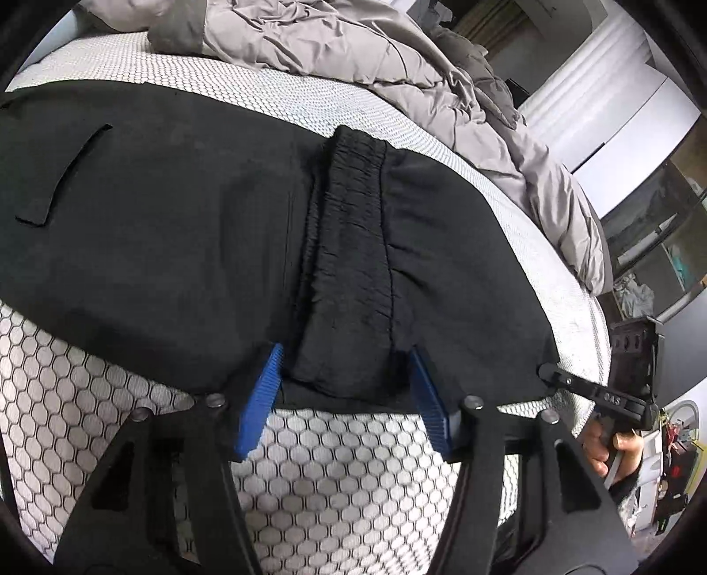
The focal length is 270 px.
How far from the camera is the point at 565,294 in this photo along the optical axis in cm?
54.8

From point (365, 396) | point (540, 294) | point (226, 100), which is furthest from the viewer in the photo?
point (540, 294)

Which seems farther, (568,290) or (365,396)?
(568,290)

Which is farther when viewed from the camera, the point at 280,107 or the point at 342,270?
the point at 280,107

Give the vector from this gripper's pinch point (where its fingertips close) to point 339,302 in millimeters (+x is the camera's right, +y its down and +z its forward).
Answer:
(-3, -24, 5)

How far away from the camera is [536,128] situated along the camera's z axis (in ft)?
5.08

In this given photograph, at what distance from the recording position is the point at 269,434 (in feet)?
0.34

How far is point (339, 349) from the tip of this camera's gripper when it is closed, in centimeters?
0.7

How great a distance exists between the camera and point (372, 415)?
13.4cm

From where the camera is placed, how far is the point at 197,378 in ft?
0.32

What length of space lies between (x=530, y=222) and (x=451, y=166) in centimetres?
38.3

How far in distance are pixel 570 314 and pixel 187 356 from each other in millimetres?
751

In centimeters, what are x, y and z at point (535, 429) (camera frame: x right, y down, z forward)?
(6.0, 4.7, 6.1)

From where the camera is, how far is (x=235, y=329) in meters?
0.12

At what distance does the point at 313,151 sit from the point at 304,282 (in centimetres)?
12.6

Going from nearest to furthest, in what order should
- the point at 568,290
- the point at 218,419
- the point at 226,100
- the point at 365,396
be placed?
the point at 218,419 < the point at 365,396 < the point at 226,100 < the point at 568,290

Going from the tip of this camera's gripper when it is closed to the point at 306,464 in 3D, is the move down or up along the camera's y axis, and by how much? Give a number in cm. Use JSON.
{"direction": "down", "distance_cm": 4.9}

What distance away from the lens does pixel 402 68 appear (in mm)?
494

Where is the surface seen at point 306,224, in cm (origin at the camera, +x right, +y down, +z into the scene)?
(-2.4, -3.4, 16.2)

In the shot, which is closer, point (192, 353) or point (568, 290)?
point (192, 353)

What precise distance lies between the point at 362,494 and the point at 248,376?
0.08 metres

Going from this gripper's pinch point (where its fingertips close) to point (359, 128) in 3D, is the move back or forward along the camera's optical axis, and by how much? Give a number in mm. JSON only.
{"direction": "forward", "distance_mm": 254}

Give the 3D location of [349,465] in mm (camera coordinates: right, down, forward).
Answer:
(2, 91, 111)

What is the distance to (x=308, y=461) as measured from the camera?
4.10 inches

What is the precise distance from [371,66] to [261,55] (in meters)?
0.26

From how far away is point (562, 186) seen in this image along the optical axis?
2.012 feet

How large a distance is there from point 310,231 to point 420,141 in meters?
0.45
